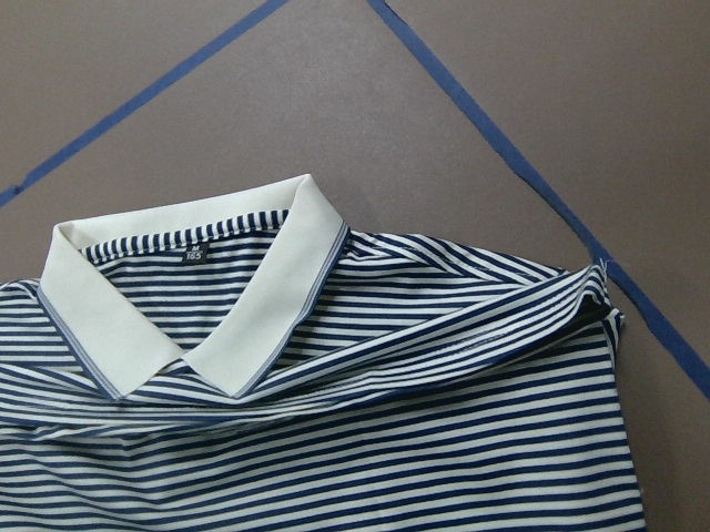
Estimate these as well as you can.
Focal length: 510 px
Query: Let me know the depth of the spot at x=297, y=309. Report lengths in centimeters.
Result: 29 centimeters.
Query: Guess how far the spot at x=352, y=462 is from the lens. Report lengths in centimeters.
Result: 26 centimeters.
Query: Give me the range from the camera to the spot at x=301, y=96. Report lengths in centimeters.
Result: 32 centimeters.
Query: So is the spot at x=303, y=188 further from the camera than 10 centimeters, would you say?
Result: Yes.
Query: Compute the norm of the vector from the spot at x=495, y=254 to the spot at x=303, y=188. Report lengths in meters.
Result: 0.12 meters.
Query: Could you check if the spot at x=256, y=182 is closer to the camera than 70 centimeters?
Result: Yes.
